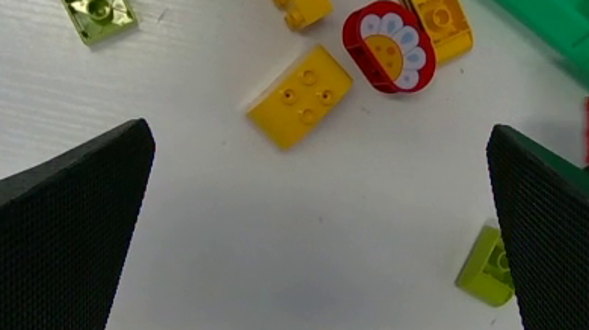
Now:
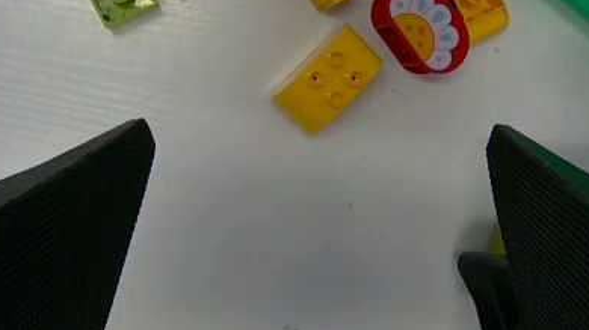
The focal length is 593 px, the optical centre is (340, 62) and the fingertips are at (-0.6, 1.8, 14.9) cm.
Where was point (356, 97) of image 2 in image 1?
[327, 115]
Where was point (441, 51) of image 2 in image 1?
[409, 72]
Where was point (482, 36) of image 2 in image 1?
[448, 58]
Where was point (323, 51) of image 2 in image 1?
[296, 70]
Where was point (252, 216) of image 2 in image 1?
[226, 230]
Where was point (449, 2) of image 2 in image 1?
[417, 24]
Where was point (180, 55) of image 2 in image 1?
[157, 71]
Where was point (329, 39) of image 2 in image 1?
[302, 58]
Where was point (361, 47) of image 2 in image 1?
[333, 66]
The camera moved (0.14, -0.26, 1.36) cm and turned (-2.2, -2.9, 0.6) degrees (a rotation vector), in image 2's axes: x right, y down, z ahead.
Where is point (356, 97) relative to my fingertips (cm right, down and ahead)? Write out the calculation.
Match in image 1: (327, 115)
Lens distortion: small
With the camera's turn undone = (327, 115) rotated by (2.2, 2.9, -0.6) degrees = (357, 92)
Parallax in y = 92 - 97 = -5 px, too small to triangulate
Estimated depth ≈ 37.4 cm
Right of the camera = (x - centre x) · depth / focal length = (356 - 340) · 37.4 / 593 = 1.0 cm
Down from the camera = (y - centre y) · depth / focal length = (97 - 62) · 37.4 / 593 = 2.2 cm
Offset = (right, down, depth) - fingertips = (1.0, 2.2, 37.4) - (-0.6, 1.8, 14.9) = (1.6, 0.4, 22.5) cm
Is that point where the fingertips would close? no
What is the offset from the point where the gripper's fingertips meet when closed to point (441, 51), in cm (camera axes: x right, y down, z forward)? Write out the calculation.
Match in image 1: (409, 72)
Lens distortion: small
With the camera's turn undone = (409, 72) rotated by (2.2, 2.9, -0.6) degrees = (440, 48)
Parallax in y = 48 - 51 = -3 px, too small to triangulate
Estimated depth ≈ 35.5 cm
Right of the camera = (x - centre x) · depth / focal length = (441 - 340) · 35.5 / 593 = 6.0 cm
Down from the camera = (y - centre y) · depth / focal length = (51 - 62) · 35.5 / 593 = -0.7 cm
Offset = (right, down, depth) - fingertips = (6.0, -0.7, 35.5) - (-0.6, 1.8, 14.9) = (6.6, -2.5, 20.6) cm
Is that point where the fingertips would close? no
